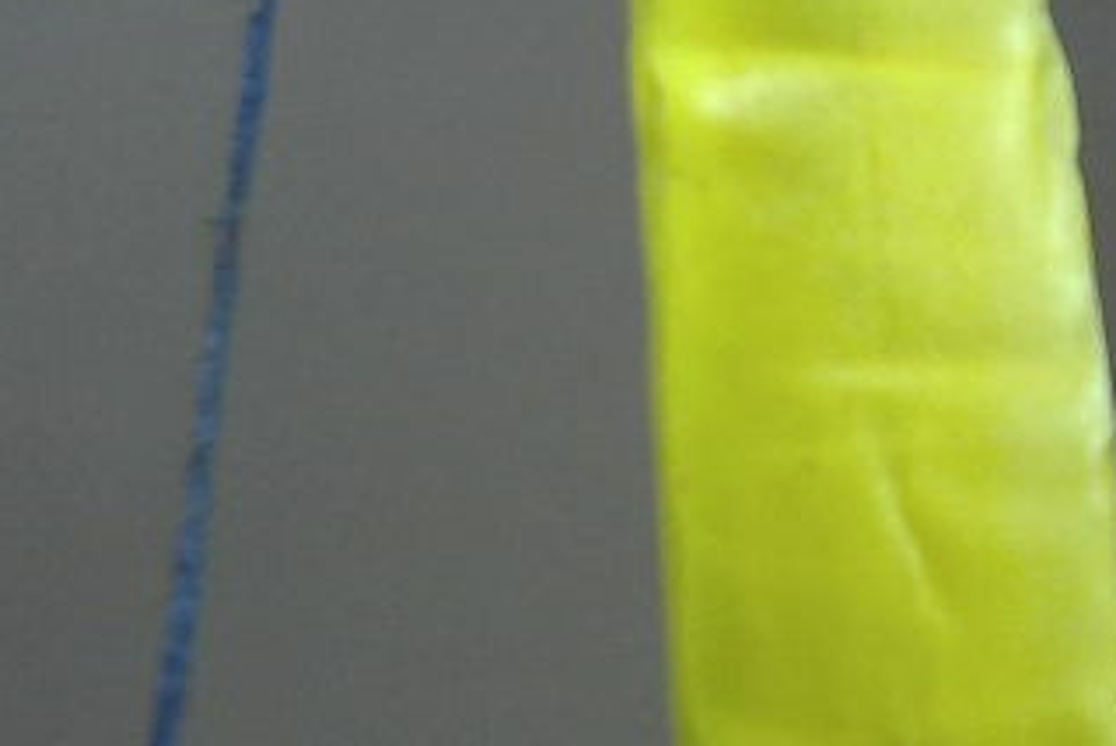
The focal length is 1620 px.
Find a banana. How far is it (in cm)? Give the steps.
Pixel: (879, 383)
Edges: (650, 273), (1085, 232)
Size in pixels = √((1085 - 650)² + (273 - 232)²) = 437 px
Real size ≈ 3.3 cm
Distance = focal length × real size / size in pixels = 1620 × 3.3 / 437 = 12.2 cm
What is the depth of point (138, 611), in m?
0.435
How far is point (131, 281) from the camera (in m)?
0.463
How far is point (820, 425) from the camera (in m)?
0.115
